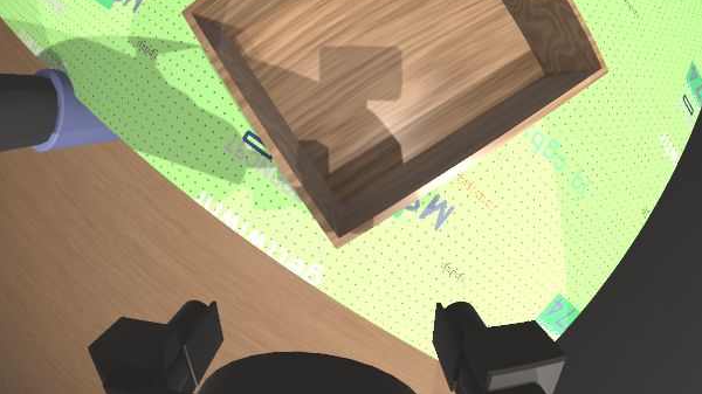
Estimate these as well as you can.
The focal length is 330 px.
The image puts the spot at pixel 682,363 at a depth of 23.8 centimetres.
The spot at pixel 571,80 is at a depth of 19.3 centimetres.
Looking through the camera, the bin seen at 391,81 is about 25.1 centimetres away.
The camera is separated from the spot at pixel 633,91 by 24.9 centimetres.
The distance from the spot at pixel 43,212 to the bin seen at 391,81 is 158.7 centimetres.
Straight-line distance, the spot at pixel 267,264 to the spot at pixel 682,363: 107.5 centimetres.
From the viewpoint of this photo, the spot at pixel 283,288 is 107.0 centimetres away.
